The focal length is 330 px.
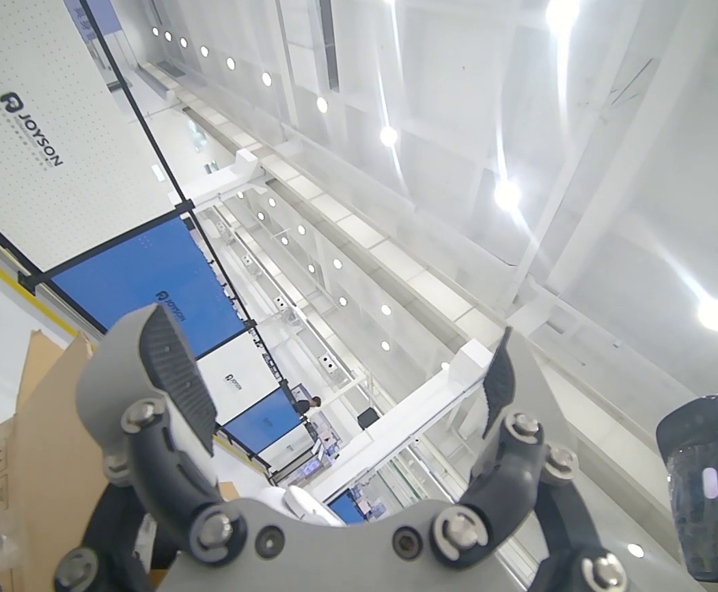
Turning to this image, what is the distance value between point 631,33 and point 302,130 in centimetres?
638.7

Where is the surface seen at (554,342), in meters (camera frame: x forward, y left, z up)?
(5.496, -3.232, -0.776)

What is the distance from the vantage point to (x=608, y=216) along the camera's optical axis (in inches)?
151.43

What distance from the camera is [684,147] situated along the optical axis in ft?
10.110

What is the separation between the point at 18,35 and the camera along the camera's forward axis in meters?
1.331

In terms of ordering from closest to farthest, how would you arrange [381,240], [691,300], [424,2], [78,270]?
[78,270] < [691,300] < [424,2] < [381,240]

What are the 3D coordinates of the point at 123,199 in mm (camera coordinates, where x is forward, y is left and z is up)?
(2026, 1532, 638)

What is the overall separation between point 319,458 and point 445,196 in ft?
17.831

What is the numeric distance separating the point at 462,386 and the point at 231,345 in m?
4.559

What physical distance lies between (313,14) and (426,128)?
286.2 cm

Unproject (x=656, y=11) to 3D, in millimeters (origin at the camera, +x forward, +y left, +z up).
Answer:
(2754, -2685, 2575)

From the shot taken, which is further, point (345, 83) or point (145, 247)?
point (345, 83)

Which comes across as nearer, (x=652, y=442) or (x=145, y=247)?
(x=145, y=247)

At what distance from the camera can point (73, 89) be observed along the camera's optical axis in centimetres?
157.9

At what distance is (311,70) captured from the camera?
20.986 feet

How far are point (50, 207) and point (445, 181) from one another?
5285mm

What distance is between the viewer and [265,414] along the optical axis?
14.681ft

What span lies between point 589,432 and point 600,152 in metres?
4.023

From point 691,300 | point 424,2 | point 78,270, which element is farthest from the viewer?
point 424,2

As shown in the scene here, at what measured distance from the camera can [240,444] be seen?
4548mm

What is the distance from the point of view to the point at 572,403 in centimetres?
526.6

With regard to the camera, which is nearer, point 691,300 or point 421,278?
point 691,300

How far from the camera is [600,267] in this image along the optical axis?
434.9 cm
